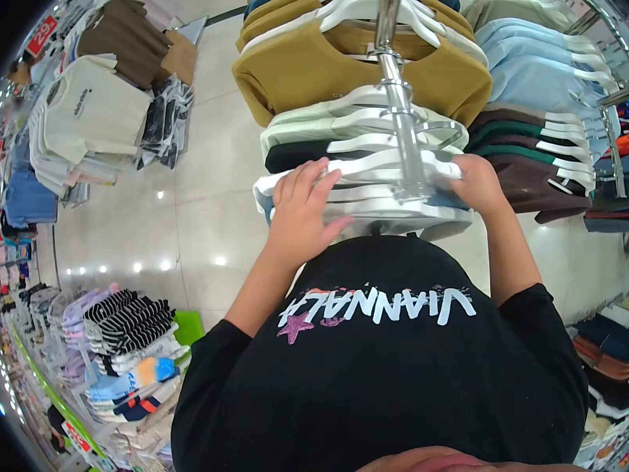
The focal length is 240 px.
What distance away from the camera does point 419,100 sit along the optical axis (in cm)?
40.4

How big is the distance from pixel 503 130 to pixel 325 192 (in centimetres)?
50.8

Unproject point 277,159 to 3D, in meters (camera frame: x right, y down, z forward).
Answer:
(-0.082, -0.169, 0.515)

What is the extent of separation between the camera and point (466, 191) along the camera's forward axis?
34.7 centimetres

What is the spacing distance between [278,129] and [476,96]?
40.3 cm

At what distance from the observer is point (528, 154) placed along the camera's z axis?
1.258ft

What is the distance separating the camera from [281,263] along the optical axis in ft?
1.188

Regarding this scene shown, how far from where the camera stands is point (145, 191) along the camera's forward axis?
1690mm

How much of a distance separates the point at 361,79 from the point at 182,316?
2.078 metres

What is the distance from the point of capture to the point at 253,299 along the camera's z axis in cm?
36.1

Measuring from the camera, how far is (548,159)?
35.5cm

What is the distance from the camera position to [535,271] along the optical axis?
0.270 metres

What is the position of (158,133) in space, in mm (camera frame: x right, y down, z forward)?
(-1121, -724, 1346)

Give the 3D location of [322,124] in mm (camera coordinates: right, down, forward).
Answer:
(12, -203, 409)

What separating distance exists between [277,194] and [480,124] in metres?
0.526

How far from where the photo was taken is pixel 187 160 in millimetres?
1676

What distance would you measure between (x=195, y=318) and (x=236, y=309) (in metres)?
1.715
